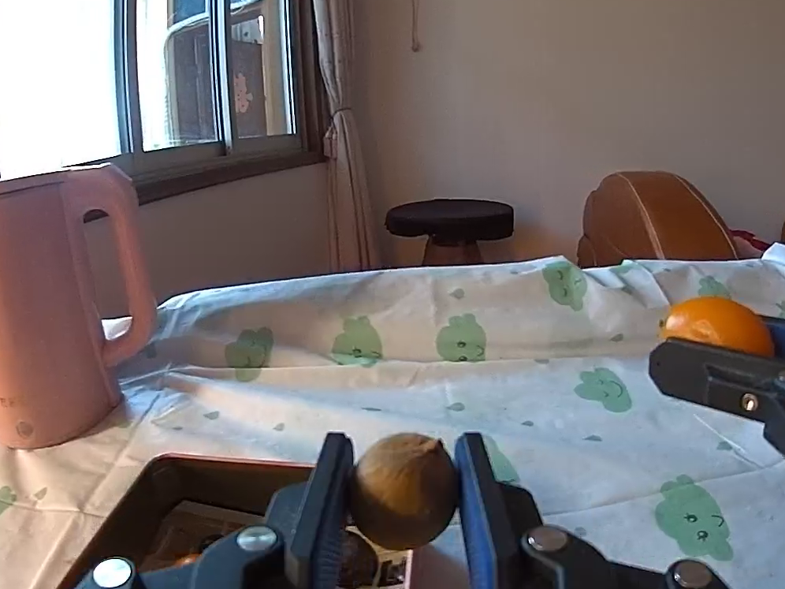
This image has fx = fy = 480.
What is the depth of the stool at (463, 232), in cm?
217.9
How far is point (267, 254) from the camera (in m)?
1.908
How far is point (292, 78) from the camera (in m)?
2.082
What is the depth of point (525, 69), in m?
2.193
